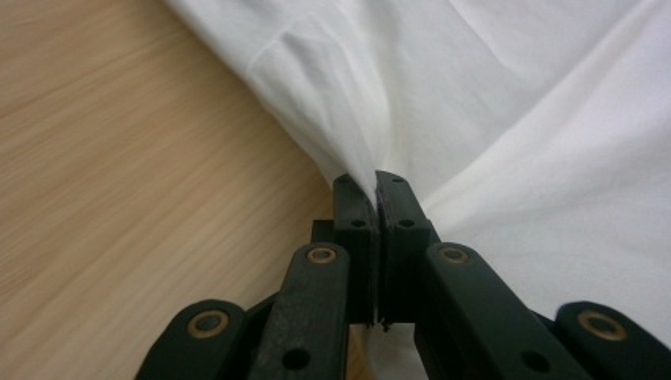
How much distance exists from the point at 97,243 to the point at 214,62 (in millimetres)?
106

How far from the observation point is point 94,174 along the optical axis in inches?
6.01

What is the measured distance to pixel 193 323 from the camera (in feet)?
0.184

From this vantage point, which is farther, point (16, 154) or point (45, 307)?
point (16, 154)

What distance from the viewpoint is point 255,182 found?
0.496 ft

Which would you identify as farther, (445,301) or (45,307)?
(45,307)

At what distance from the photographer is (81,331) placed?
0.123m

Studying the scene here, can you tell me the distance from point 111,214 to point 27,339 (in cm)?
5.1

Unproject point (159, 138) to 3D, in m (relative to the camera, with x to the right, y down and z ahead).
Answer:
(-0.084, -0.025, 0.162)

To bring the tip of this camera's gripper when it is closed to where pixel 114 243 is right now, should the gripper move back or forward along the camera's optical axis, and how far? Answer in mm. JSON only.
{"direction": "forward", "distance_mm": 25}

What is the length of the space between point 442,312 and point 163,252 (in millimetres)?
114

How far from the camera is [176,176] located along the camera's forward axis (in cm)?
15.3

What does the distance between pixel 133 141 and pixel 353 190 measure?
0.390 ft

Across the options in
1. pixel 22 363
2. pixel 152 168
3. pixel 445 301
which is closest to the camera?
pixel 445 301

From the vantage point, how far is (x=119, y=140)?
16.2 centimetres

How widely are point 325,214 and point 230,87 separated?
8.8cm

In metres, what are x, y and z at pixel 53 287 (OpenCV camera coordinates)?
(-0.108, 0.037, 0.130)

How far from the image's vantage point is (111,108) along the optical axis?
171 mm

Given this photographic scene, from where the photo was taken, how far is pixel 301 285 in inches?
2.53

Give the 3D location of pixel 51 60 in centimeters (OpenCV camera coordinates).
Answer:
(-15.6, -7.1, 18.7)

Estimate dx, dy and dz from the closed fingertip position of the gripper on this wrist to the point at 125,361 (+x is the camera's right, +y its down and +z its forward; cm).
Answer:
(-8.3, 5.2, 0.5)

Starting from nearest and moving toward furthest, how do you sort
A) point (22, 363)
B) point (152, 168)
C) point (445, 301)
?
point (445, 301)
point (22, 363)
point (152, 168)

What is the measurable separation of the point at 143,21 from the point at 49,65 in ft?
0.180

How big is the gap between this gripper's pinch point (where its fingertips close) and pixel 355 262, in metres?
0.033

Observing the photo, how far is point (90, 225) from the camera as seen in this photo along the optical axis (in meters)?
0.142

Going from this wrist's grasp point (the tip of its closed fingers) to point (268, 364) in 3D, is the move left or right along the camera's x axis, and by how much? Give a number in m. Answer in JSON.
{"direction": "left", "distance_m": 0.019}
